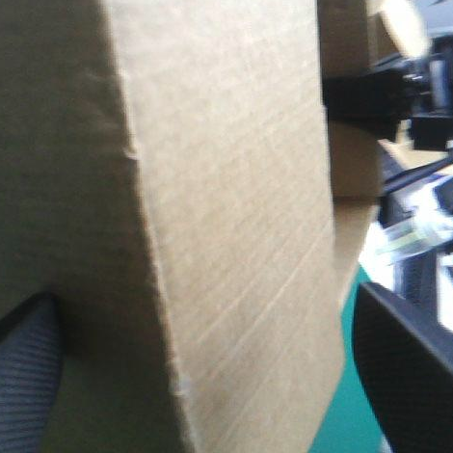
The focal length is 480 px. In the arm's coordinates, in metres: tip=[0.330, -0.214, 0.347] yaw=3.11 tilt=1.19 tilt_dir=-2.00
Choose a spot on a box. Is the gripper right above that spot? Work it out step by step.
Box: at (116, 151)
Going straight down, the gripper lands at: (202, 325)
Gap right in the picture ~ -0.043 m
Gap up in the picture ~ 0.020 m
Picture right, in the arm's axes = (cos(yaw), sin(yaw)) = (cos(3.11), sin(3.11)) = (-1.000, 0.032)
Picture up, in the arm's axes = (-sin(yaw), cos(yaw)) = (-0.032, -1.000)
Move = gap right * picture right + gap up * picture up = -0.043 * (-1.000, 0.032) + 0.020 * (-0.032, -1.000) = (0.042, -0.021) m
Target = tip + move = (0.330, -0.214) + (0.042, -0.021) = (0.372, -0.235) m
Distance to move = sqrt(0.042**2 + (-0.021)**2) = 0.047 m
Lined up (within 0.02 m)? 0.047 >= 0.02, so no
